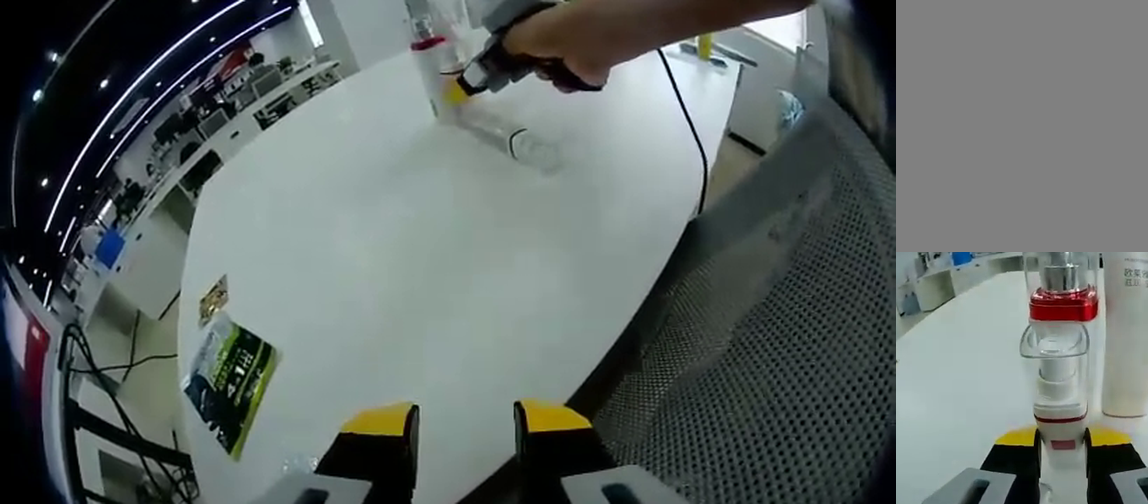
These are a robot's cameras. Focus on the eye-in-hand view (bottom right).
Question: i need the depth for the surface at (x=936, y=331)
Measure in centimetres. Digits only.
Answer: 41.7

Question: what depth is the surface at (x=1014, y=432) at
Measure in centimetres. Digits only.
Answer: 10.2

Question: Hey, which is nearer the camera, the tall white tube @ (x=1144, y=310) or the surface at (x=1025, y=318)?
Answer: tall white tube @ (x=1144, y=310)

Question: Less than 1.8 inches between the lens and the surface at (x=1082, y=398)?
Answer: no

